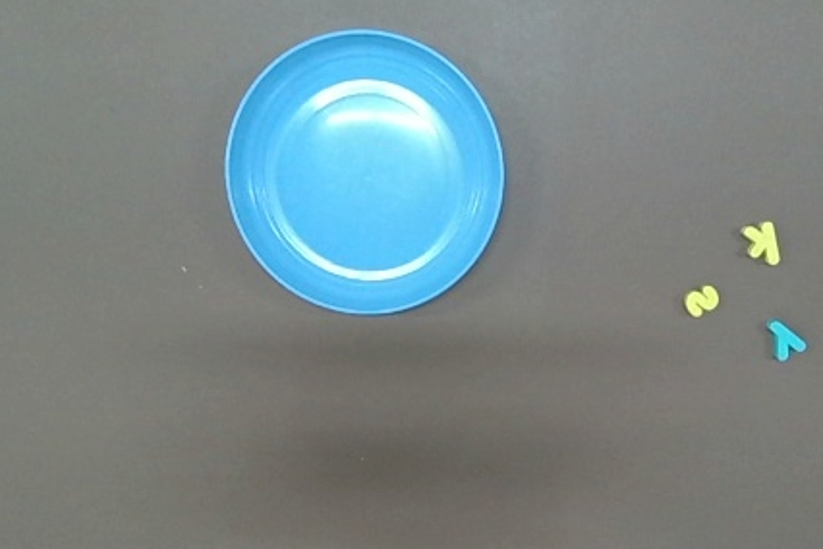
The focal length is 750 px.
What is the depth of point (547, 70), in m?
0.538
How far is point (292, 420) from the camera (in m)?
0.597
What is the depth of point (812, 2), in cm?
52.6
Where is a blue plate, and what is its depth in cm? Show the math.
Location: (366, 163)
Edge pixels: (365, 31), (365, 314)
Size in the image = 314 - 31 = 283 px
Physical size ≈ 19.8 cm
Depth = focal length · physical size / size in the image = 750 · 19.8 / 283 = 52.5 cm
